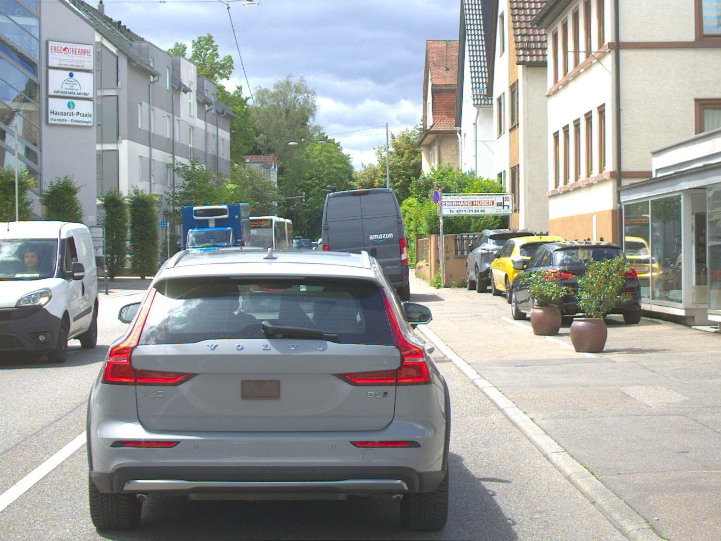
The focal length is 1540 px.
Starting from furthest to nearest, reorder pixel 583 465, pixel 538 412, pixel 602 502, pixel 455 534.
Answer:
pixel 538 412 > pixel 583 465 > pixel 602 502 > pixel 455 534

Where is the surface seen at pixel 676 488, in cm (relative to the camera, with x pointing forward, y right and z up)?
(949, 193, -132)

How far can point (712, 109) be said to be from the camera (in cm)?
3456

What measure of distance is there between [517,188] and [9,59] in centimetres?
1943

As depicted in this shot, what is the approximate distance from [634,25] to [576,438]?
23840mm

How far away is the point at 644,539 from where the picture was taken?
7.96m

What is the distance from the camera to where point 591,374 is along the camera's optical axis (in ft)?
57.9

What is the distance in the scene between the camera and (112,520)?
7.75 metres

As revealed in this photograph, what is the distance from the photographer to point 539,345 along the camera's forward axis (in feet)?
73.8

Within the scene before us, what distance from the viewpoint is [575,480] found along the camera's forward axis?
1003 cm

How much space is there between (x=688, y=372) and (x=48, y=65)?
4489 cm

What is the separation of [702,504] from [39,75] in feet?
170

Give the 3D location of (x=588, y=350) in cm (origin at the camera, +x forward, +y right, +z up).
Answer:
(2089, 308, -107)

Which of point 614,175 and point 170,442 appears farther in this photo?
point 614,175

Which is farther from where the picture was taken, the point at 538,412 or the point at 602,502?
the point at 538,412

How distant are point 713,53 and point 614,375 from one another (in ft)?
61.5

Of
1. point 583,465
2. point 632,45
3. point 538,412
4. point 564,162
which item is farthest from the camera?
point 564,162

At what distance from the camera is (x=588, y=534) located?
8.31 metres

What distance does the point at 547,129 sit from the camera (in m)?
50.4

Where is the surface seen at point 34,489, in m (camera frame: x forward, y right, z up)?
(9.56, -2.02, -1.35)

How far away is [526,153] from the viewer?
53.8 metres

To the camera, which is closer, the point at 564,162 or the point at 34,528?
the point at 34,528

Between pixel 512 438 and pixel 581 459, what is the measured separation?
4.85ft
